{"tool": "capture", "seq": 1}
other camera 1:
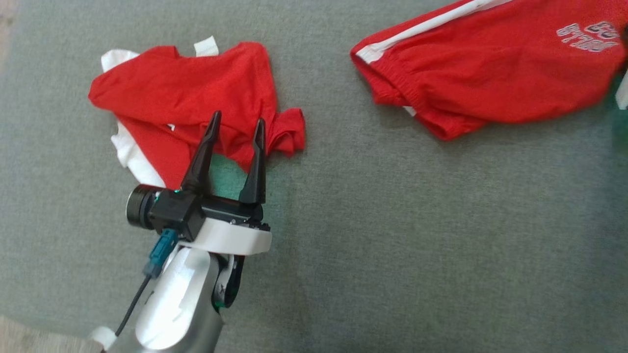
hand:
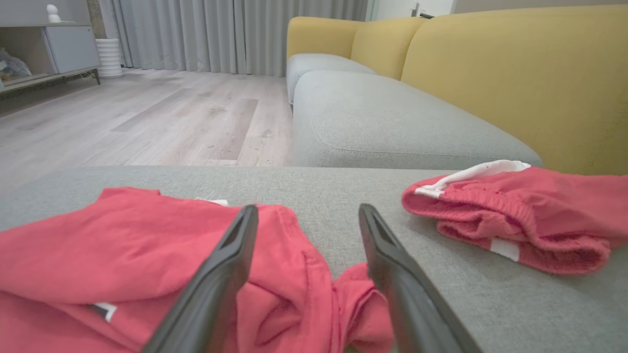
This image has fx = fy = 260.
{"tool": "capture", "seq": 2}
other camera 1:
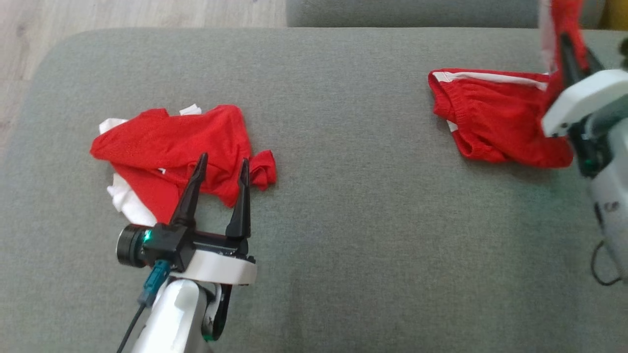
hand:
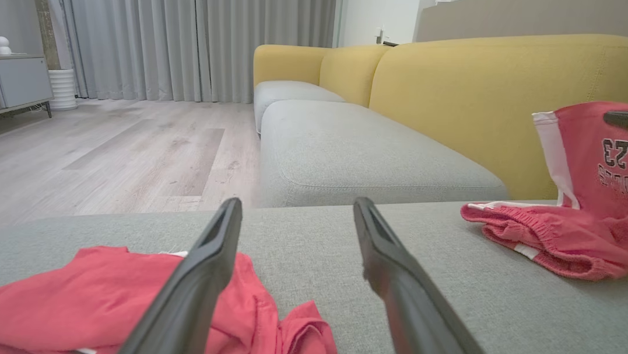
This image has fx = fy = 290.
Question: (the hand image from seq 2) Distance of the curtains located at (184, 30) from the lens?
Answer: 3.088m

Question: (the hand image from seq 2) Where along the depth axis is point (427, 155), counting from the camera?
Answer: 0.725m

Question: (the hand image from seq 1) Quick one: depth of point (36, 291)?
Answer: 0.100m

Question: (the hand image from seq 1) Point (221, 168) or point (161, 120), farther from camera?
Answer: point (161, 120)

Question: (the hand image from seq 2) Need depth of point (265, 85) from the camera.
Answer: 2.290m

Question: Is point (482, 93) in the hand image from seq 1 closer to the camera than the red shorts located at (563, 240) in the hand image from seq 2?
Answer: no

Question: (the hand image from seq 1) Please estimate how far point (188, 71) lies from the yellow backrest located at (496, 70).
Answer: 3.359m

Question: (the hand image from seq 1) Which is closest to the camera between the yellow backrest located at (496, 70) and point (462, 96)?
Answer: the yellow backrest located at (496, 70)

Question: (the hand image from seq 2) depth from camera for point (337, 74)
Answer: 2.182m

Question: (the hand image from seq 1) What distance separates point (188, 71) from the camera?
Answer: 3.220m

